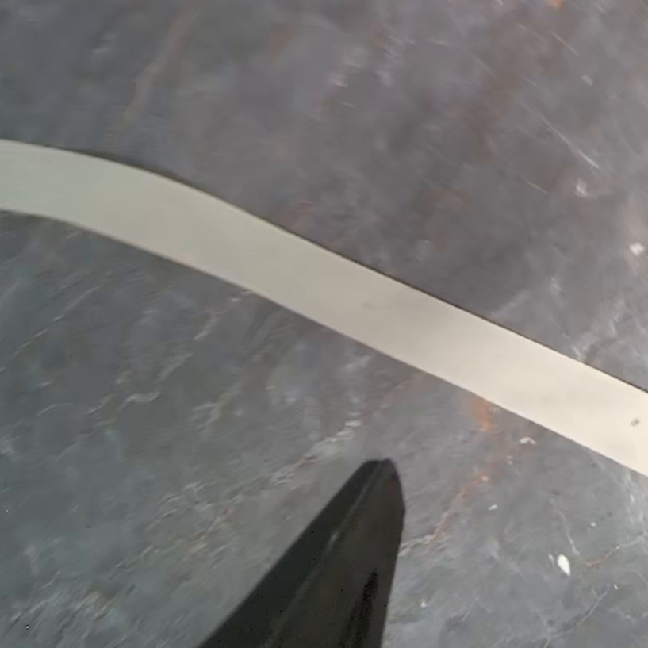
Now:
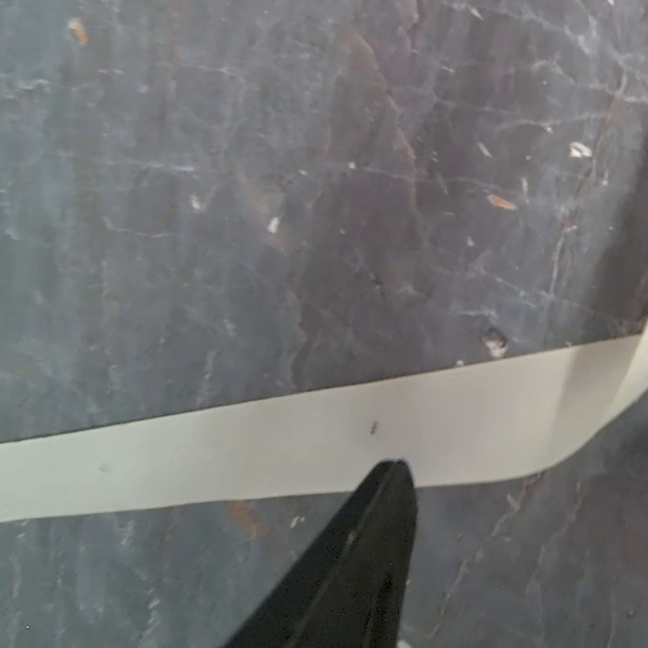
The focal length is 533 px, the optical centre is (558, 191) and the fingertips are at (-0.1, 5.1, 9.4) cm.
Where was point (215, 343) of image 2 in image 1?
[535, 288]
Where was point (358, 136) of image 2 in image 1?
out of view
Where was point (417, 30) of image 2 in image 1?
out of view
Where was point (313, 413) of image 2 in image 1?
[590, 383]
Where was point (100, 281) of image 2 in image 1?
[454, 176]
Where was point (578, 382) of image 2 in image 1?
out of view
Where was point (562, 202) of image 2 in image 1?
out of view
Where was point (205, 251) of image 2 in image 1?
[567, 224]
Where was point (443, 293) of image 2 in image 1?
out of view
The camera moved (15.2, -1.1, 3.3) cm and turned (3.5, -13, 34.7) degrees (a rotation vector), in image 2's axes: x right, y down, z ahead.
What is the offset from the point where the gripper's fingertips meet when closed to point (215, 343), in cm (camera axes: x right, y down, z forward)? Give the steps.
Same point in image 1: (535, 288)
Lens distortion: small
Without the rotation = (535, 288) rotated by (-3.5, 13, -34.7) degrees = (723, 282)
Parallax in x = 723 - 215 = 508 px
Pixels from centre = 723 - 558 = 165 px
Depth = (focal length * move right - pixels from centre * move ahead) / parallax = (533 * 15.2 - 165 * 3.3) / 508 = (8101.6 - 544.5) / 508 = 7557.1 / 508 = 14.9 cm
Right of the camera ~ -9.6 cm
Down from the camera ~ 4.0 cm
From the fingertips = (right, down, depth) - fingertips = (-9.6, 4.0, 14.9) - (-0.1, 5.1, 9.4) = (-9.5, -1.1, 5.5) cm
Between the fingers? no
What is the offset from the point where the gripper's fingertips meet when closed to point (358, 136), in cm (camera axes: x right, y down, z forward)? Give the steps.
Same point in image 1: out of view, so can't triangulate
Depth ~ 13.3 cm
Right of the camera = (x - centre x) * depth / focal length = (358 - 558) * 13.3 / 533 = -5.0 cm
Down from the camera = (y - centre y) * depth / focal length = (136 - 191) * 13.3 / 533 = -1.4 cm
From the fingertips = (right, down, depth) - fingertips = (-5.0, -1.4, 13.3) - (-0.1, 5.1, 9.4) = (-4.9, -6.5, 3.9) cm
Between the fingers? no
